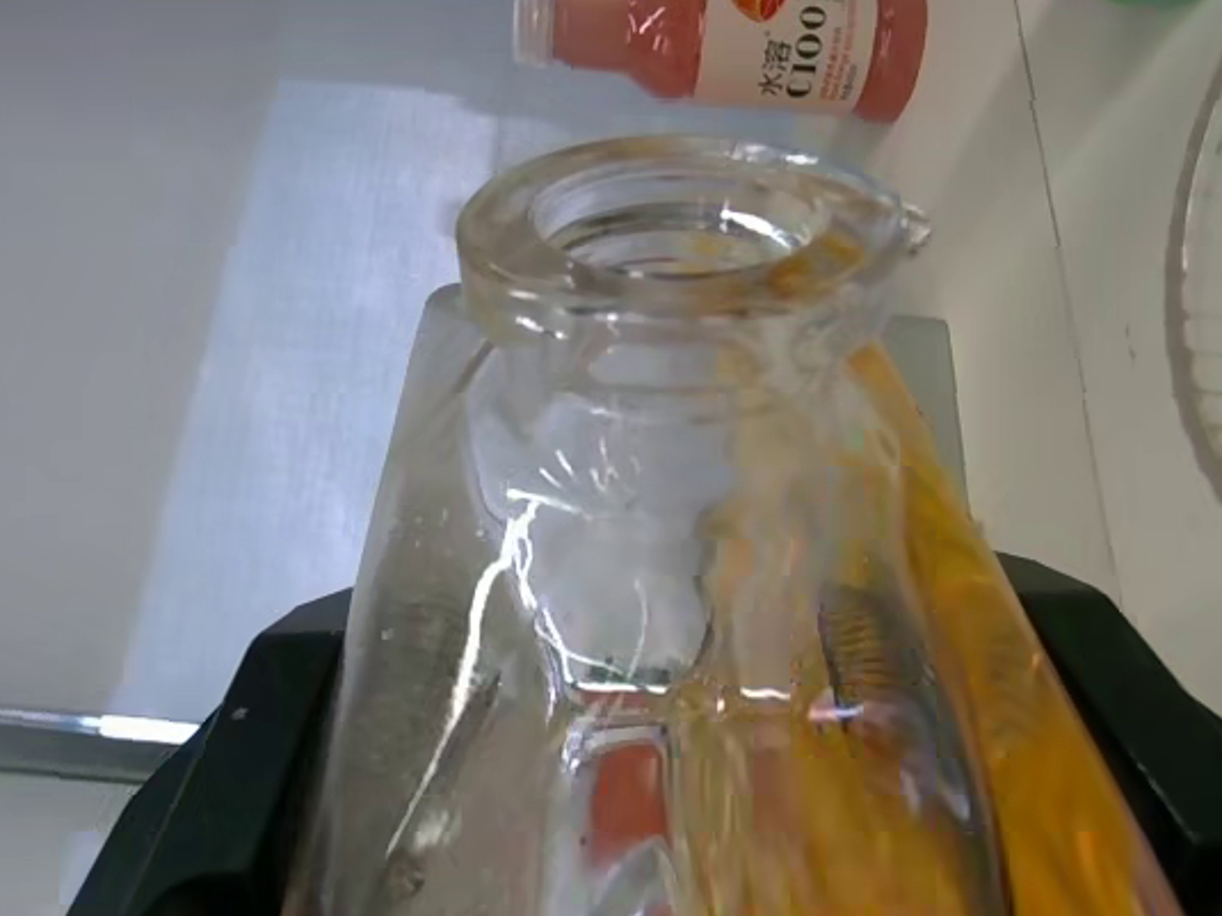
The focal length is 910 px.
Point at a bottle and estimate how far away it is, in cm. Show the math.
Pixel: (711, 35)
Opposite edges: (514, 17), (921, 56)
Apparent size = sqrt((921 - 514)**2 + (56 - 17)**2) = 409 px
Physical size ~ 19.8 cm
Depth = focal length * physical size / apparent size = 910 * 19.8 / 409 = 44.1 cm
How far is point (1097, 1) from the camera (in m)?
0.275
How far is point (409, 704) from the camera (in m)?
0.068
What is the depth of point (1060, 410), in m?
0.278
